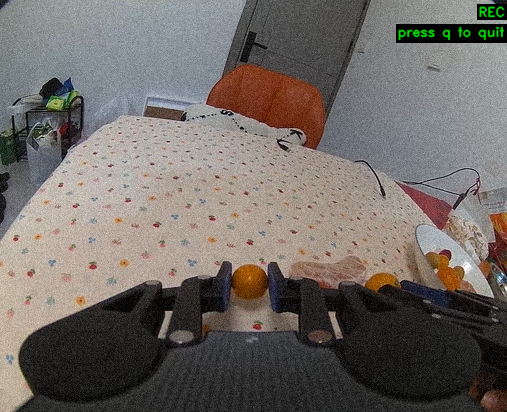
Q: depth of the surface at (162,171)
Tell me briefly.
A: Maybe 27.9 centimeters.
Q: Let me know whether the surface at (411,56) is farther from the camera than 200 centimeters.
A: No
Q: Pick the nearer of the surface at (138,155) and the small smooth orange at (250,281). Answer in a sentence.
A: The small smooth orange at (250,281) sits closer.
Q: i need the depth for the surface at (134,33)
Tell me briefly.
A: Looks like 110.0 centimeters.
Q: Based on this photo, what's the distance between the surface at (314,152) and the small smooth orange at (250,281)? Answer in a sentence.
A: My estimate is 47.8 centimeters.
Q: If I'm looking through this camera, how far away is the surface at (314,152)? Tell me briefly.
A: Roughly 54.6 centimeters.
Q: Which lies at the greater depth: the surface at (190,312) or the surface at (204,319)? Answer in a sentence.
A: I think the surface at (204,319).
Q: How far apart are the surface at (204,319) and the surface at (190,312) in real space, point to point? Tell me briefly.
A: 8.4 centimeters
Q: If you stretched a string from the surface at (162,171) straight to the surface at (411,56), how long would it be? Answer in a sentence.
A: It comes to 148.3 centimeters.
